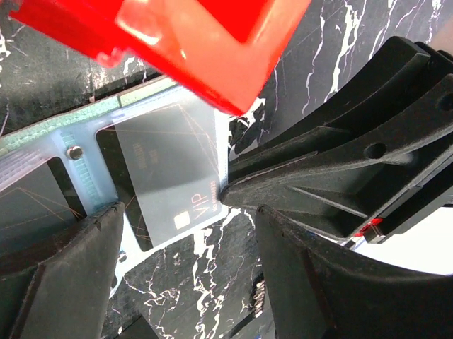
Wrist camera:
**How much farther forward along the tool axis is the card seen at <170, 169> than the fingertips? Roughly is fine.**
0.02 m

**Distance of the bin seen at <180, 35> from the gripper fingertips? Roughly is fine.**
0.12 m

**Say whether the holder seen at <3, 187> is less than 0.2 m from the pincer tips. (Y/N)**
Y

